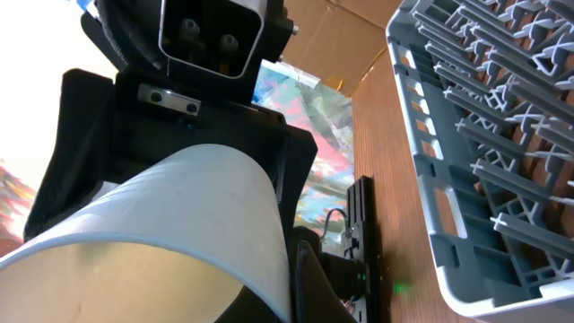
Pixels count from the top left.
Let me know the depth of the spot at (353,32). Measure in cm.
About 71.1 cm.
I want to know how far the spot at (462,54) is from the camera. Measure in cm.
About 42.7 cm.
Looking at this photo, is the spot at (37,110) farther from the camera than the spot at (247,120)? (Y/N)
Y.
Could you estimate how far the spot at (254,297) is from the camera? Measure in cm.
About 6.2 cm.
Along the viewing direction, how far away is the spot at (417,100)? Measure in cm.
About 39.0 cm.
